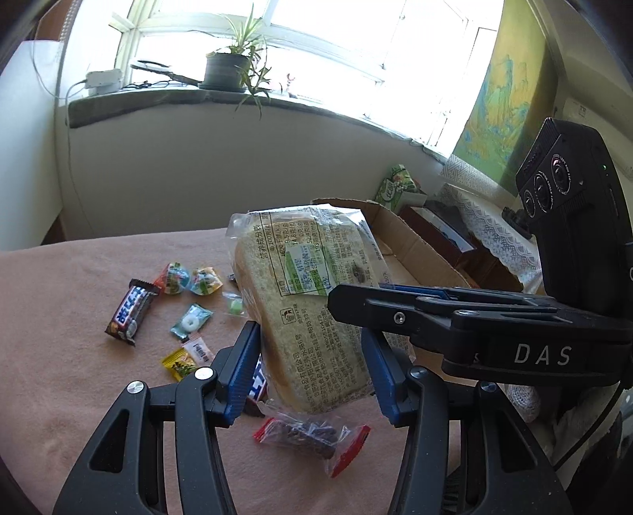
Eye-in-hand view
- Distance from camera: which is greater, the point at (x=183, y=317) or the point at (x=258, y=137)?
- the point at (x=258, y=137)
- Could you tell me how far apart the point at (x=493, y=277) and the point at (x=105, y=252) really are in cm?
- 166.4cm
- Let me know the depth of the point at (x=105, y=252). (in cm)
- 24.4cm
- Along the viewing direction, how far away is the point at (x=190, y=190) in cm?
- 63.6cm
- What's the z-distance of the point at (x=190, y=344) from the camera in cm?
- 20.2cm
